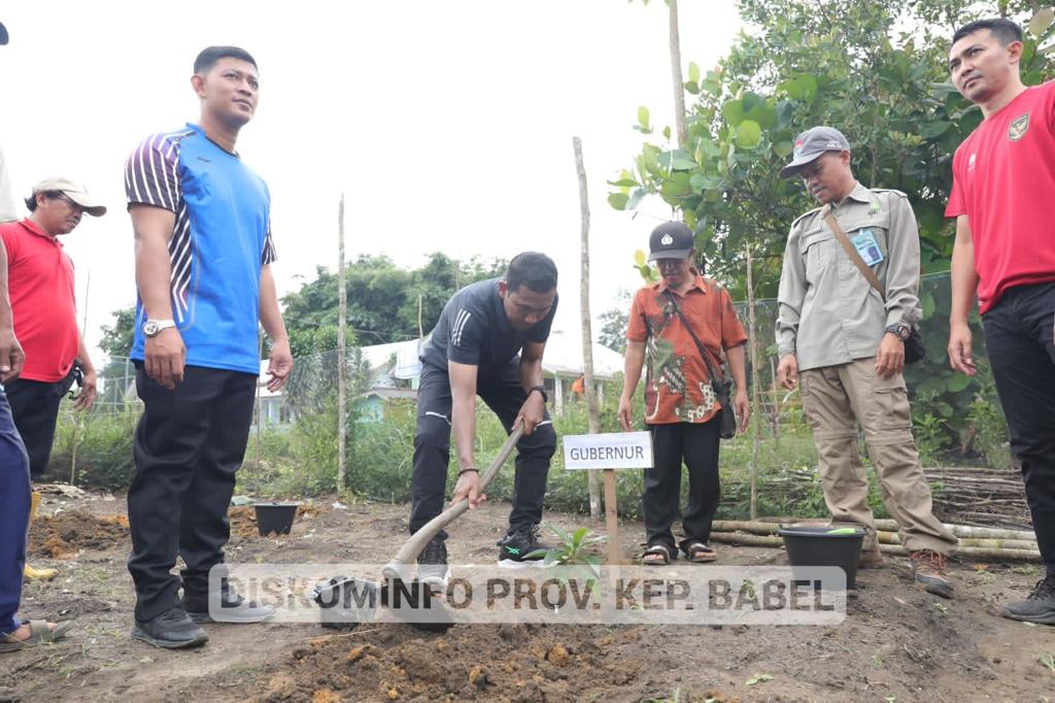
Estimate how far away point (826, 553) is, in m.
2.850
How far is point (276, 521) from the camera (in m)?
5.207
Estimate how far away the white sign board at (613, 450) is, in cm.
296.7
